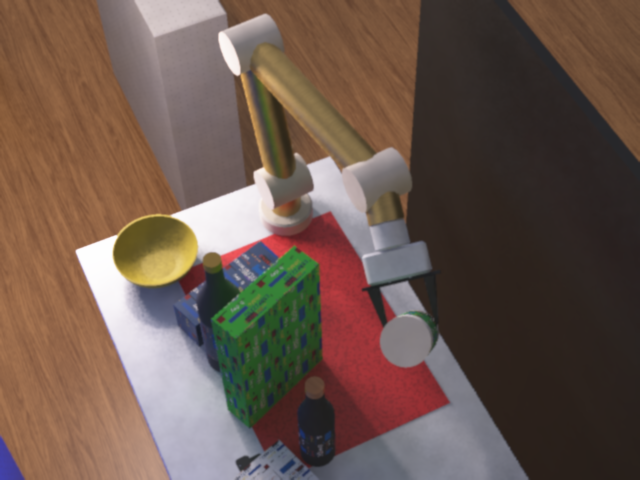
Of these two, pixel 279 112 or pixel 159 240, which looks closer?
pixel 279 112

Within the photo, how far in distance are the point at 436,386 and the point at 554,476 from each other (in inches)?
19.45

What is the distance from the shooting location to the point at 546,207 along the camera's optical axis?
1.935m

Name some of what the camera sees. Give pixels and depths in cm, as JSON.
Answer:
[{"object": "box", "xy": [270, 336], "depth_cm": 183.1}]

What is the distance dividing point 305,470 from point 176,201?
1634 millimetres

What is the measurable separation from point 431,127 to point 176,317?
2.103ft

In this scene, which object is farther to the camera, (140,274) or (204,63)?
(204,63)

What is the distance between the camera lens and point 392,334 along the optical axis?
5.617 ft

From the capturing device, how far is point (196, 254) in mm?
2134

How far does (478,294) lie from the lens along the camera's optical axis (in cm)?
239.4

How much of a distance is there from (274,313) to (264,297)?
3.1 centimetres

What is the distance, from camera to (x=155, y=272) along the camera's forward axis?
2173 millimetres

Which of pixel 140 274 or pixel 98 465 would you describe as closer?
pixel 140 274

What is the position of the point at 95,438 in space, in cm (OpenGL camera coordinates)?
(-57.9, -51.2, -297.7)

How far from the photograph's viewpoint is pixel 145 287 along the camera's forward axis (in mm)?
2114

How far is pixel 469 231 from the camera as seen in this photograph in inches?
90.99

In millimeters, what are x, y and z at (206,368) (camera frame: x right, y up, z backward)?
(-202, -229, -2057)

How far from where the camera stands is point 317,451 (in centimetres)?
189.1
